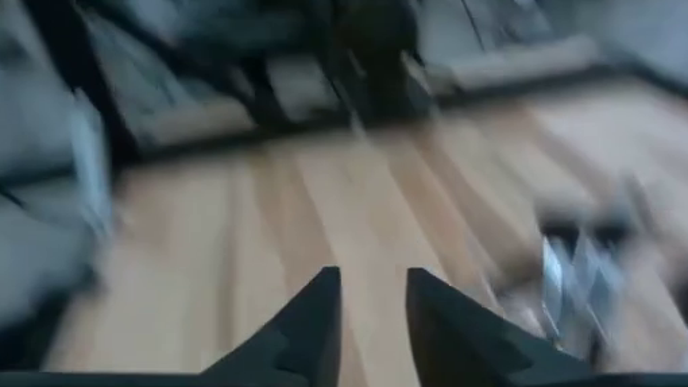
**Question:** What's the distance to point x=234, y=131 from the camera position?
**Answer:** About 0.575 metres

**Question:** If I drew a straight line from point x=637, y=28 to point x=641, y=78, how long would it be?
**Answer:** About 3.172 metres

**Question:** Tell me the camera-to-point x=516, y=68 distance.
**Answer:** About 0.659 metres

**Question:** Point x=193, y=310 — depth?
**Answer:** About 0.348 metres

